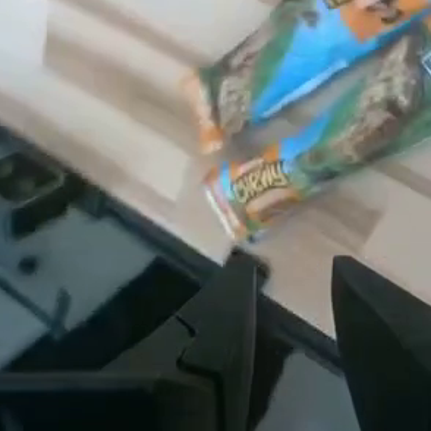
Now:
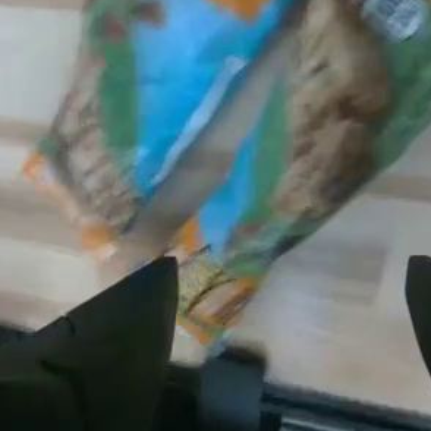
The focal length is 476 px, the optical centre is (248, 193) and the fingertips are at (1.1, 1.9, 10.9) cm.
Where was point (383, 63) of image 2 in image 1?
[420, 89]
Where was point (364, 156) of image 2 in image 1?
[390, 137]
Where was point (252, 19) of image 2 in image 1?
[361, 43]
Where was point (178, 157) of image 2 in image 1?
[285, 104]
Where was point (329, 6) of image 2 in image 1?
[403, 51]
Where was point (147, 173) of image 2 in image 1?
[263, 107]
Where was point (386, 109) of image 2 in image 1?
[412, 115]
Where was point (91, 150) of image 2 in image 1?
[242, 78]
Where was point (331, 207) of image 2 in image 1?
[362, 162]
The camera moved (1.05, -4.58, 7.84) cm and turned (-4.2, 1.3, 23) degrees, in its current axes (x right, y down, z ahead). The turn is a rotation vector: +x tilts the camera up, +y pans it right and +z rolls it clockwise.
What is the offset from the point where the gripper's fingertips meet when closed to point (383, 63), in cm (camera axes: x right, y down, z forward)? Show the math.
Match in image 1: (420, 89)
Lens distortion: small
Corrected for the turn = (420, 89) rotated by (4.2, -1.3, -23) degrees = (350, -5)
Shift in y = -5 - 63 = -68 px
Pixels from centre = -5 - 193 = -198 px
Depth = (focal length · move down - pixels from centre · move ahead) / shift = (476 · (-4.58) - (-198) · 7.84) / (-68) = (-2180.08 - (-1552.32)) / (-68) = -627.76 / (-68) = 9.2 cm
Right of the camera = (x - centre x) · depth / focal length = (383 - 248) · 9.2 / 476 = 2.6 cm
Down from the camera = (y - centre y) · depth / focal length = (63 - 193) · 9.2 / 476 = -2.5 cm
From the fingertips = (right, down, depth) - fingertips = (2.6, -2.5, 9.2) - (1.1, 1.9, 10.9) = (1.5, -4.4, -1.7) cm
Between the fingers? no
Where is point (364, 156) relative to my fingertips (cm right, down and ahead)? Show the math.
Match in image 1: (390, 137)
Lens distortion: small
Corrected for the turn = (390, 137) rotated by (4.2, -1.3, -23) degrees = (340, 53)
Shift in y = 53 - 156 = -103 px
Pixels from centre = 53 - 193 = -140 px
Depth = (focal length · move down - pixels from centre · move ahead) / shift = (476 · (-4.58) - (-140) · 7.84) / (-103) = (-2180.08 - (-1097.6)) / (-103) = -1082.48 / (-103) = 10.5 cm
Right of the camera = (x - centre x) · depth / focal length = (364 - 248) · 10.5 / 476 = 2.6 cm
Down from the camera = (y - centre y) · depth / focal length = (156 - 193) · 10.5 / 476 = -0.8 cm
From the fingertips = (right, down, depth) - fingertips = (2.6, -0.8, 10.5) - (1.1, 1.9, 10.9) = (1.5, -2.7, -0.4) cm
Between the fingers? no
